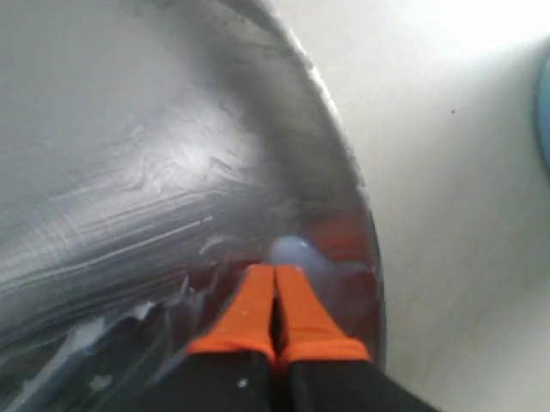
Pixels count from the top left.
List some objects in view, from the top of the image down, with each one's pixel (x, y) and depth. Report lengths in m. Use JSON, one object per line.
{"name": "light blue object", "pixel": [544, 94], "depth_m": 0.167}
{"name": "round metal tray", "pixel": [153, 152], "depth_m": 0.118}
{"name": "light blue object", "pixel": [294, 251], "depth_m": 0.130}

